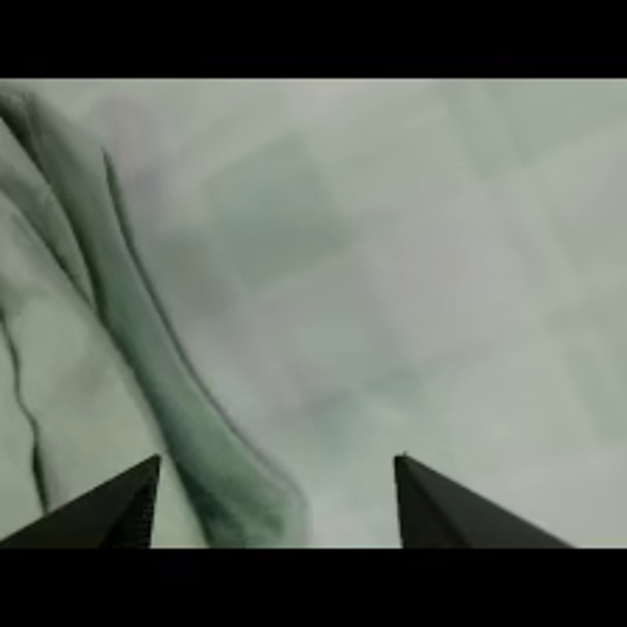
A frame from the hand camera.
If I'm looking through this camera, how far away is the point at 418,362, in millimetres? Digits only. 211
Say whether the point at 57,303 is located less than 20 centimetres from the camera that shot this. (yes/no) No.
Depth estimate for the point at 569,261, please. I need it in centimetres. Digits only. 18.8
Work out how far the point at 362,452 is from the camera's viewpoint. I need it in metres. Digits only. 0.226
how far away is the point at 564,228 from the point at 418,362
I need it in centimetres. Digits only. 5.9
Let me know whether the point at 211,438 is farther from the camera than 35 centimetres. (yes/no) No.
